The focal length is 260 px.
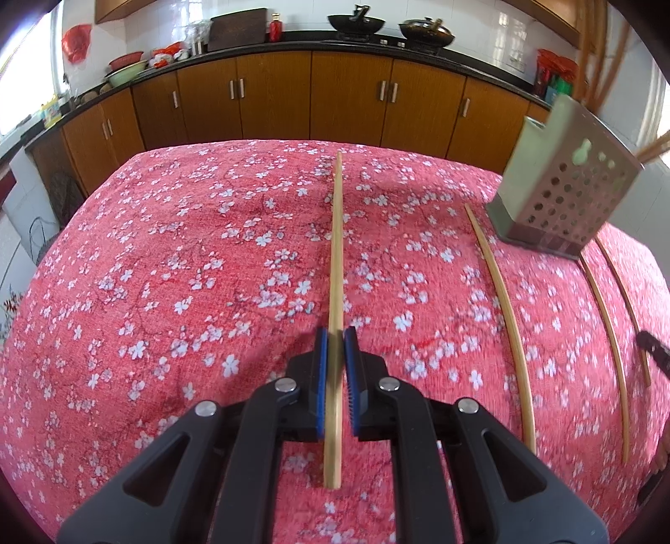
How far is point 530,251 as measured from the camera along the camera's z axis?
184mm

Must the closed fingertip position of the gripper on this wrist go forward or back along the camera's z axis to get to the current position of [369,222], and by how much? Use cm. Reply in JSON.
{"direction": "forward", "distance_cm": 5.4}

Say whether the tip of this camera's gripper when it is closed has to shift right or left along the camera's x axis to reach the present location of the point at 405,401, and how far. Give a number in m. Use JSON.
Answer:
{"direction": "right", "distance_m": 0.022}

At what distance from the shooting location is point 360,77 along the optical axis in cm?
93.8

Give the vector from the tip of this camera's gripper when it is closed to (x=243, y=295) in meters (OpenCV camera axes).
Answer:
(-0.050, -0.022, 0.009)

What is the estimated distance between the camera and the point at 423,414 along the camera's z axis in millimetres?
61

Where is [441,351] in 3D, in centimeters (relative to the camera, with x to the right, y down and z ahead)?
(5.8, 4.2, 12.5)

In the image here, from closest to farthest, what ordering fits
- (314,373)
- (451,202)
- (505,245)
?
(314,373) < (505,245) < (451,202)

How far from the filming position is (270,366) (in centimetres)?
11.5

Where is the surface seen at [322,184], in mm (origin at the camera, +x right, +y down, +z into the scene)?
(-10, -77, 215)

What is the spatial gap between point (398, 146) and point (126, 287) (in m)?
1.360

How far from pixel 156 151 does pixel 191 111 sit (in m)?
1.214

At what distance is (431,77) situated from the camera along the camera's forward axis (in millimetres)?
885

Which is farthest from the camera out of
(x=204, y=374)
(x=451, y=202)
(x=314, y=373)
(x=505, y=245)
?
(x=451, y=202)

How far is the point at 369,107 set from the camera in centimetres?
106.0

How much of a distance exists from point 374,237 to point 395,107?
3.940 feet

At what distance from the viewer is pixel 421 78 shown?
898mm

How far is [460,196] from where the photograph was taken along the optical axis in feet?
0.722

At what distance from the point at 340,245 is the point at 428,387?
100mm

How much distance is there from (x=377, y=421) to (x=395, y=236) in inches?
5.36

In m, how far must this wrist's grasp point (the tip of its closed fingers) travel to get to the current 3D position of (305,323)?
0.017

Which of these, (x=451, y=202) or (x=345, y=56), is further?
(x=345, y=56)

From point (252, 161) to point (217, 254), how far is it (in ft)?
0.427

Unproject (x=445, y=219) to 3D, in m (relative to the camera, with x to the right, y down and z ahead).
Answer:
(0.093, -0.045, 0.197)

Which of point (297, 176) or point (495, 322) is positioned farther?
point (297, 176)

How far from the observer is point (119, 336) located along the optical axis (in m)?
0.112

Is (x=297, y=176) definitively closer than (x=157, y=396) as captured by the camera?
No
